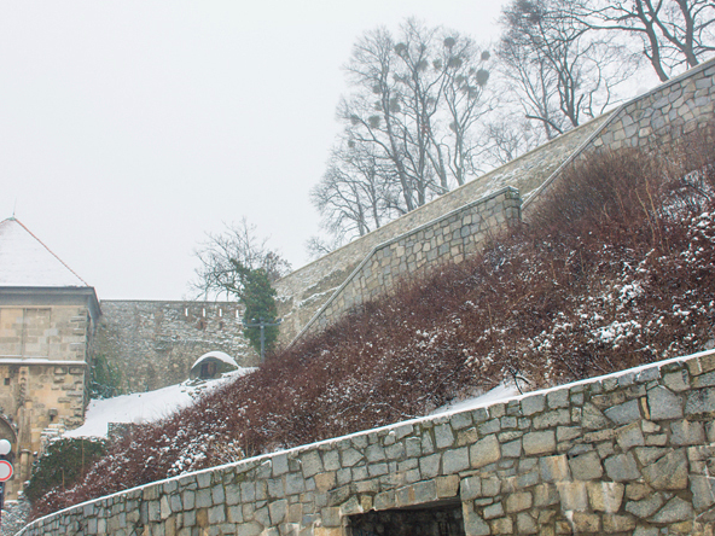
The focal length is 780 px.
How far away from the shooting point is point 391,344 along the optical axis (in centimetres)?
1046

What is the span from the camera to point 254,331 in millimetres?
24192

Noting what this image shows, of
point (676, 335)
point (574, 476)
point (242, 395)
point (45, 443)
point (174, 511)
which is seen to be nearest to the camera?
point (574, 476)

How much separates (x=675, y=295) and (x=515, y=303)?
90.9 inches

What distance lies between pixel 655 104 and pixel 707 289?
6.65 meters

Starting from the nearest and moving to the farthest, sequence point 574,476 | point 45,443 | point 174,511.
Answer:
point 574,476
point 174,511
point 45,443

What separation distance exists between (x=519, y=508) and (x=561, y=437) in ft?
2.06

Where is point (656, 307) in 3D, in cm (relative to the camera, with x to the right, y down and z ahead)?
(274, 36, 721)

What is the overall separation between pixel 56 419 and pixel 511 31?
1903 cm

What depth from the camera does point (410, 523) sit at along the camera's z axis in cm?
736

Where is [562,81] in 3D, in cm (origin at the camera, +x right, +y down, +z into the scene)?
(632, -577, 2430)

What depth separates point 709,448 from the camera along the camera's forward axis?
4.95 m

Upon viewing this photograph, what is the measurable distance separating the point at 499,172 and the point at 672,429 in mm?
14231

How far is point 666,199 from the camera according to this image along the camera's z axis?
32.3ft

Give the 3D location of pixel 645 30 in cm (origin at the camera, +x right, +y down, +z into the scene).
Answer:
(779, -642, 2134)

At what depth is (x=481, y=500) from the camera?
5999mm

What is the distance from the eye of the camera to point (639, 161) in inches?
477

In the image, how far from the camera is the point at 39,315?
86.3ft

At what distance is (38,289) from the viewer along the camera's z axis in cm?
2631

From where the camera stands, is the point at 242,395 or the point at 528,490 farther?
the point at 242,395

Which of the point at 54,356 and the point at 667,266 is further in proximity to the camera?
the point at 54,356

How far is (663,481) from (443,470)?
1.80 metres

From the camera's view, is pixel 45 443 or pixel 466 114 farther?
pixel 466 114
